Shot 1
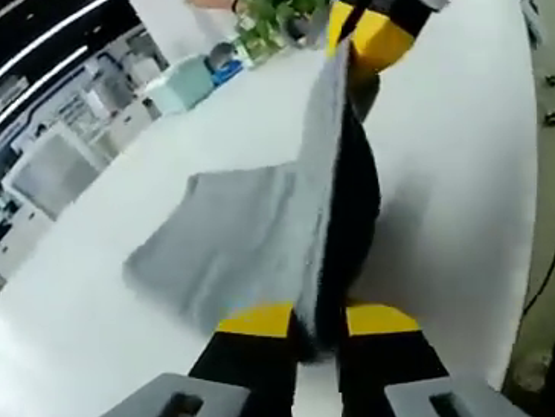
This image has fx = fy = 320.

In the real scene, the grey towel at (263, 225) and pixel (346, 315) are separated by 8.1 inches, point to point.
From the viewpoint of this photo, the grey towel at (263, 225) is 11.8 inches away.
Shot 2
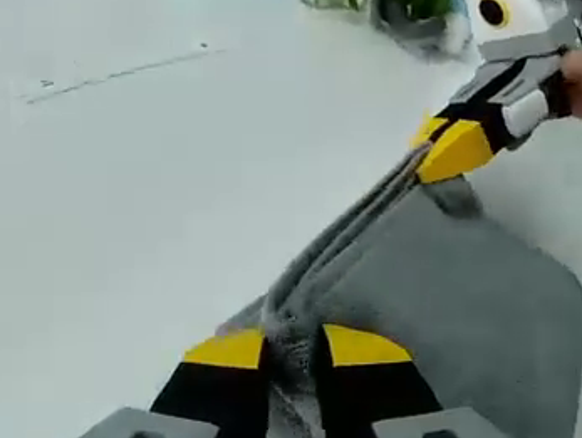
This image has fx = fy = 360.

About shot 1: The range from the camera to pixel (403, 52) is 5.9 inches.
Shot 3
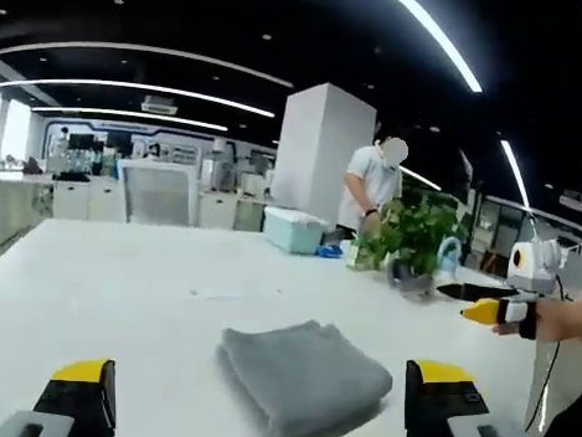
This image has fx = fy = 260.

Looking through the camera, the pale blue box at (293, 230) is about 37.4 inches away.
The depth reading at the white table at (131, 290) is 16.3 inches.
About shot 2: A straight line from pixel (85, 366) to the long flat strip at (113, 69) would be 11.7 inches long.
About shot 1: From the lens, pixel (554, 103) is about 40.9 inches away.
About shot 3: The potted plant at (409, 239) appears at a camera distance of 32.0 inches.
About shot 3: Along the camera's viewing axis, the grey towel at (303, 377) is 10.6 inches out.
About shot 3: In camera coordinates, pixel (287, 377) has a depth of 10.4 inches.
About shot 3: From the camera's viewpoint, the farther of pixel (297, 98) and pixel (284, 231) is pixel (297, 98).
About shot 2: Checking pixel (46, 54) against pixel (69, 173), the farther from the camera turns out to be pixel (46, 54).
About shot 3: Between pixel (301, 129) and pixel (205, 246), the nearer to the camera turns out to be pixel (205, 246).
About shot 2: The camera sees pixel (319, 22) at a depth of 23.3 inches.
